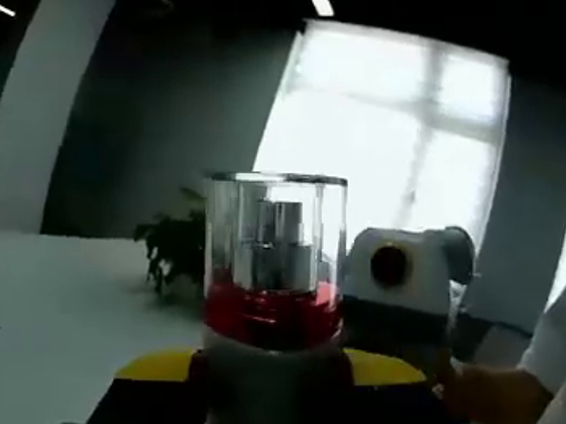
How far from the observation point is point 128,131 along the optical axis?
120.50 inches

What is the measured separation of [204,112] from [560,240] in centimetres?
305.2

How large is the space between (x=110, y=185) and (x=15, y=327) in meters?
2.85

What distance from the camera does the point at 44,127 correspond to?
91.55 inches

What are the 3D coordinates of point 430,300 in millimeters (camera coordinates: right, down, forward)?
(84, 51, 178)

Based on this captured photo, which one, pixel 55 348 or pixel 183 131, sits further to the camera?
pixel 183 131

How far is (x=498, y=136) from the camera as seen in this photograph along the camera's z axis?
83.49 inches

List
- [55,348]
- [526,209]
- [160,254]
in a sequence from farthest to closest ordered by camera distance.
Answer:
[526,209] > [160,254] > [55,348]

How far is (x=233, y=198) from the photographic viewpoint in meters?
0.09

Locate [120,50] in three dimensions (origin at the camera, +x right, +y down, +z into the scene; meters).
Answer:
(-1.838, -1.814, 3.262)

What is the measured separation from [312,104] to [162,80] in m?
1.53

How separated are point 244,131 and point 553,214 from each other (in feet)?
8.18

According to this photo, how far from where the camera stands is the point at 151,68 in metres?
3.08

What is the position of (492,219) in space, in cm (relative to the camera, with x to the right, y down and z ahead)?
(145.3, 6.5, 206.0)

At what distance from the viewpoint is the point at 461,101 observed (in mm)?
2224

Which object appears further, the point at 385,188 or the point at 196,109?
the point at 196,109

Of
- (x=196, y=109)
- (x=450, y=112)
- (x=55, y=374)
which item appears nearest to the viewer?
(x=55, y=374)

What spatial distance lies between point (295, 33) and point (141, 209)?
6.829ft

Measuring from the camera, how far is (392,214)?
92.80 inches

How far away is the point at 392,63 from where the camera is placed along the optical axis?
240.6cm

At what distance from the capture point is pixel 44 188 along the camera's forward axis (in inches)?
98.80

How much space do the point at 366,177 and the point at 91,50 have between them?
2.61m

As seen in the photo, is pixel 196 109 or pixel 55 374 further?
pixel 196 109
